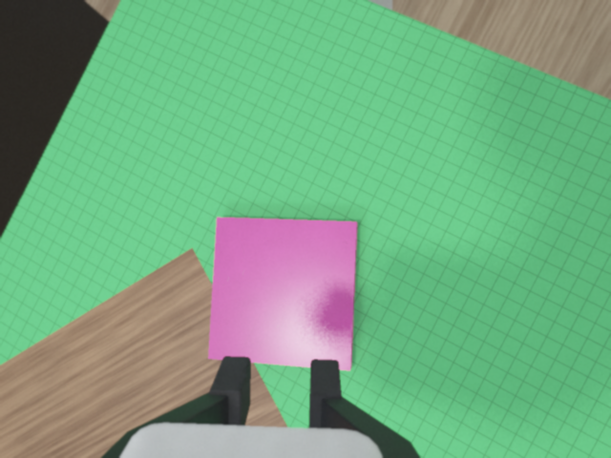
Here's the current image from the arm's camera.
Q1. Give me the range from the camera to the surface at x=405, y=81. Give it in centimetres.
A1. 28 cm

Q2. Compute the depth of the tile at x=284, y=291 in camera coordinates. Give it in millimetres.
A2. 278 mm

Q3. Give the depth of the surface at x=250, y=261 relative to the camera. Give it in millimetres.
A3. 283 mm

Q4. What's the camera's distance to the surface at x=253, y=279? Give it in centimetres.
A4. 28 cm

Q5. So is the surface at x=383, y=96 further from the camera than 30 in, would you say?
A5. Nope

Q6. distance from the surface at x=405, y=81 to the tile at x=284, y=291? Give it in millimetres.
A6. 136 mm

